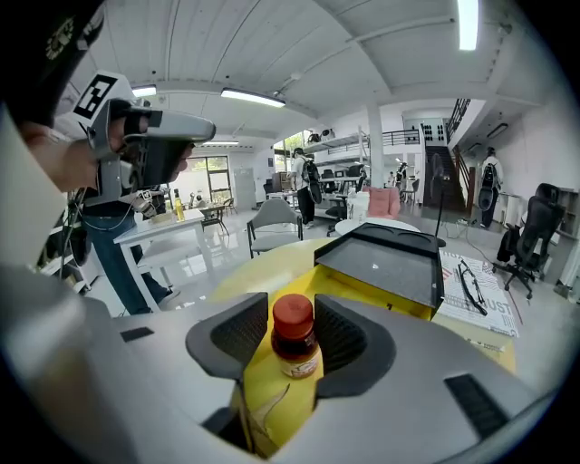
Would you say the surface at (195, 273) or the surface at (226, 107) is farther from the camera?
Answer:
The surface at (226, 107)
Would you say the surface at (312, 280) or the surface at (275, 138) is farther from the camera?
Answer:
The surface at (275, 138)
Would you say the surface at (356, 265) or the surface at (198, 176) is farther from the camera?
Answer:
The surface at (198, 176)
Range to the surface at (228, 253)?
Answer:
Approx. 2.21 m
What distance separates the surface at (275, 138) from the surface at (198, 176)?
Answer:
Approx. 3.48 m
